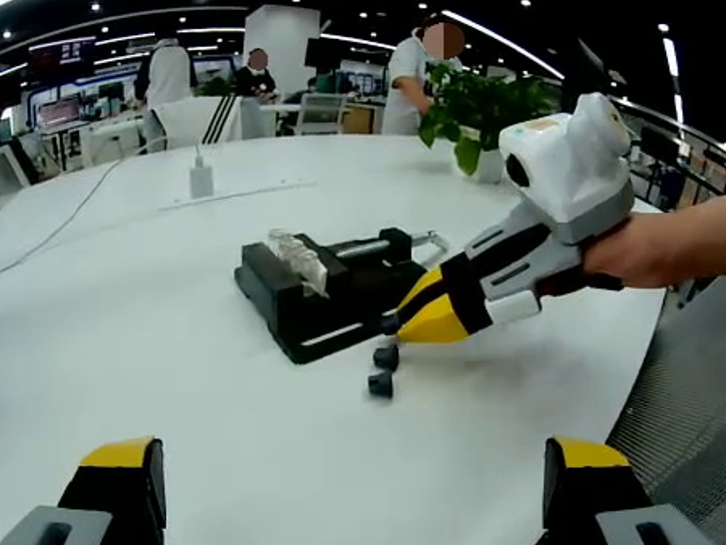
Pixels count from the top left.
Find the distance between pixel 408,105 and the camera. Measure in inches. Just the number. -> 63.6
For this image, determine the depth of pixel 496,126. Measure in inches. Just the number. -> 27.3
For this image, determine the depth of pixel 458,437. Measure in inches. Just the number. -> 7.2
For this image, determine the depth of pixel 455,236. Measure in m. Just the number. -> 0.455
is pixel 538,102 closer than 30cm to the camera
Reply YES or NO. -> NO
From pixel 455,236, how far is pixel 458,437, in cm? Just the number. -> 31.8
